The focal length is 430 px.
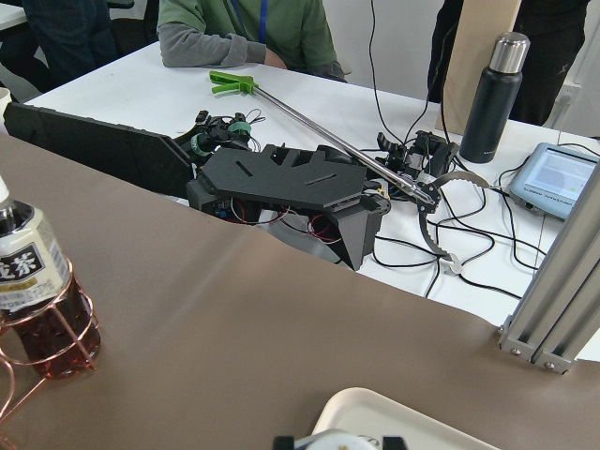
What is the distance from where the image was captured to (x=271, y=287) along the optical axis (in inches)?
20.44

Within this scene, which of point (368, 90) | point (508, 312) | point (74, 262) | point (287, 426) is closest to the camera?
point (287, 426)

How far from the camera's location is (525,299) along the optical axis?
0.41m

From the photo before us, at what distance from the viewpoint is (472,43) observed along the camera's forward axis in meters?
0.85

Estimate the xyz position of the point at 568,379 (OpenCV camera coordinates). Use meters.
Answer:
(0.266, 0.155, 0.430)

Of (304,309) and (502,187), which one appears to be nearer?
(304,309)

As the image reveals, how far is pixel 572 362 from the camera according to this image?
0.42m

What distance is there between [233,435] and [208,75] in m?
1.03

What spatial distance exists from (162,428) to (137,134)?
464 millimetres

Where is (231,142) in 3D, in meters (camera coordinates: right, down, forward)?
(-0.123, -0.144, 0.763)

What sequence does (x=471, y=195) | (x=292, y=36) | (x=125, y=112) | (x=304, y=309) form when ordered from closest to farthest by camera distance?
(x=304, y=309) → (x=471, y=195) → (x=125, y=112) → (x=292, y=36)

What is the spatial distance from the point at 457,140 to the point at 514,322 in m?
0.61

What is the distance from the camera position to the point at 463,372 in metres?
0.44

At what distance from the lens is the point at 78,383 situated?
1.410 ft

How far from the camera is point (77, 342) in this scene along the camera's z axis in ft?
1.31

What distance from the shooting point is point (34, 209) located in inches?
13.93

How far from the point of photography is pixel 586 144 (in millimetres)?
944

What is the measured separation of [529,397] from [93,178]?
651 mm

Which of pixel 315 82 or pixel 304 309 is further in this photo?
pixel 315 82

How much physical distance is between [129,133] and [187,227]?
0.713 ft

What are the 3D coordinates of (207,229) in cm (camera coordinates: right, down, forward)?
(-12.8, 0.8, 59.4)

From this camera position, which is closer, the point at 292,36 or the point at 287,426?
the point at 287,426

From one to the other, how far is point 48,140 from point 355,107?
673 millimetres
